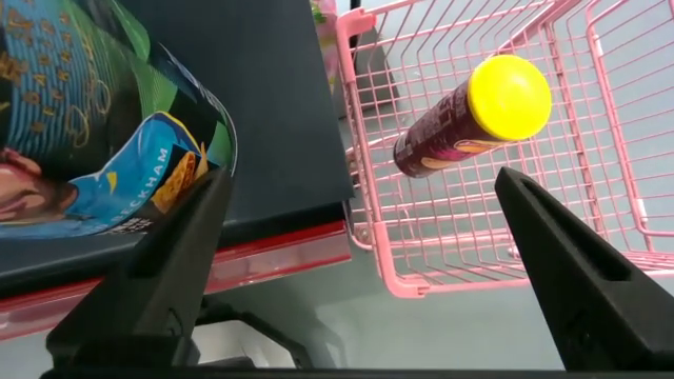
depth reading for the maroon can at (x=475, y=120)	26.4cm
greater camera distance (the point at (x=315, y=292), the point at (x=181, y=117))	The point at (x=315, y=292)
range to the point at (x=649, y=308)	6.9cm
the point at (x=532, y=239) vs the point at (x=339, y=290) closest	The point at (x=532, y=239)
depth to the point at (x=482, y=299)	99.7cm
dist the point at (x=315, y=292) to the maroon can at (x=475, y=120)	83.1cm
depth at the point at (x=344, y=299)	99.8cm
